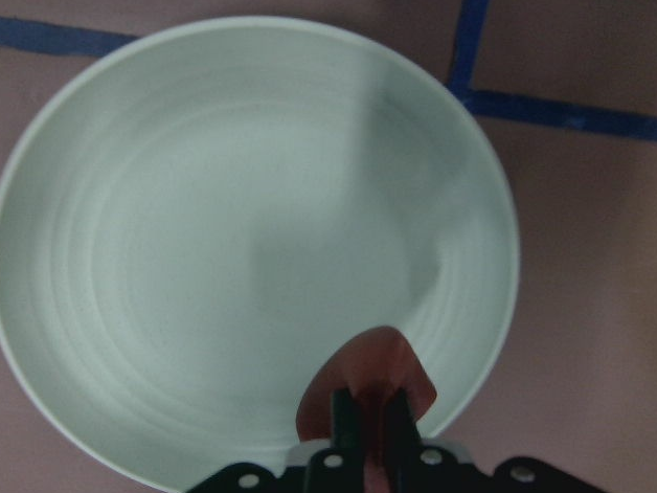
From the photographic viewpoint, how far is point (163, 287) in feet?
0.67

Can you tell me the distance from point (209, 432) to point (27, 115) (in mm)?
151

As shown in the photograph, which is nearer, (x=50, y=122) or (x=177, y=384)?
(x=50, y=122)

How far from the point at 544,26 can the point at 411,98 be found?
5.9cm

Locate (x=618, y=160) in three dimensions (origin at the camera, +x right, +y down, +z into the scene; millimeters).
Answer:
(121, -36, 201)

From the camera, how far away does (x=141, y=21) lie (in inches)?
6.49

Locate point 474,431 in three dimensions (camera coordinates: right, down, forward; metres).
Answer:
(0.075, 0.095, 0.249)

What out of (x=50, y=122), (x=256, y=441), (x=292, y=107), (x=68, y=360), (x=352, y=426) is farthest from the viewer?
(x=256, y=441)

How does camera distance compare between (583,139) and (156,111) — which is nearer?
(156,111)

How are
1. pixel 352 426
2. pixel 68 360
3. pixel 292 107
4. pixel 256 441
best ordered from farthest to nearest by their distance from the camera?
pixel 256 441, pixel 68 360, pixel 292 107, pixel 352 426

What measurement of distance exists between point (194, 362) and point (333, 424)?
108 mm

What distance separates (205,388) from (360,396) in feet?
0.35

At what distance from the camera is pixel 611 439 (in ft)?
0.86

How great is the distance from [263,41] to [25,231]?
0.355 feet

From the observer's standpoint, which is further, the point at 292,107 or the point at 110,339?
the point at 110,339

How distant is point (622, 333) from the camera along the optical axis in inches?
9.24

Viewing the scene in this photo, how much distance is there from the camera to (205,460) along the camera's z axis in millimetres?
224

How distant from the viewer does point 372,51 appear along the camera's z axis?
6.11 inches

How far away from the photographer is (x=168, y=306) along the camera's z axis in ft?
0.68

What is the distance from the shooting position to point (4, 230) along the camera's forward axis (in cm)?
17.0

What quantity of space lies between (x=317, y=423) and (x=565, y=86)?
0.15 meters

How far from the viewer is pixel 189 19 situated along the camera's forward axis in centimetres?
16.7

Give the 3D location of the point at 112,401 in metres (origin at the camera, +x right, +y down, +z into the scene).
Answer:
(-0.092, 0.066, 0.210)
